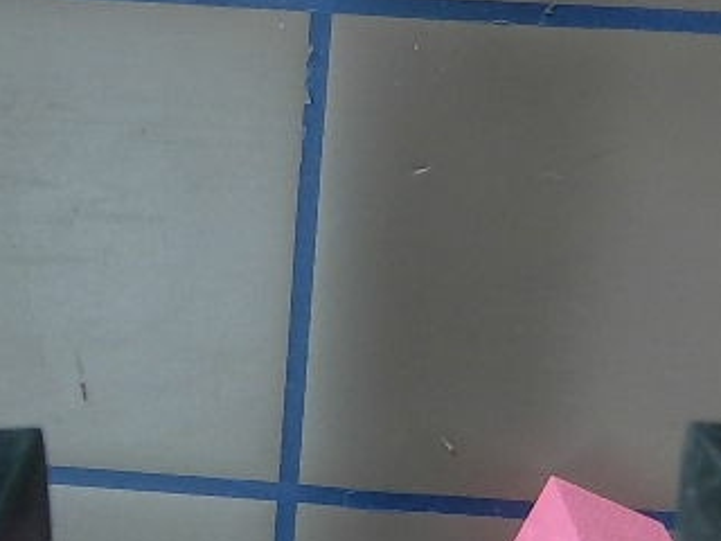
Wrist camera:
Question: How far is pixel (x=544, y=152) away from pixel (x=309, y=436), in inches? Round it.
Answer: Around 7 inches, point to point.

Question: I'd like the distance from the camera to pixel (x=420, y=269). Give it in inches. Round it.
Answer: Depth: 19 inches.

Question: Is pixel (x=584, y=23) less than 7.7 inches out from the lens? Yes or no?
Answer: no

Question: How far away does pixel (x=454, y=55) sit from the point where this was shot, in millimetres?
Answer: Around 466 millimetres.

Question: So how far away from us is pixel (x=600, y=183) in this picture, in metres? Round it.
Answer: The depth is 0.48 metres.

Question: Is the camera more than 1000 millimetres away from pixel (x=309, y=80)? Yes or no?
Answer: no

